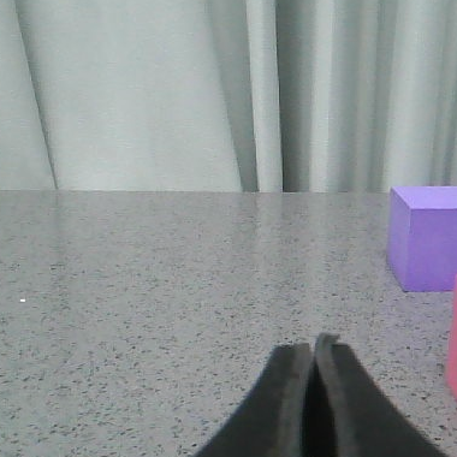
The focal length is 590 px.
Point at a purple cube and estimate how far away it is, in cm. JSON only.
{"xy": [444, 227], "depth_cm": 39.0}
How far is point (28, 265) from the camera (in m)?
0.438
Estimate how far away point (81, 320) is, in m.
0.355
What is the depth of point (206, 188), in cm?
65.1
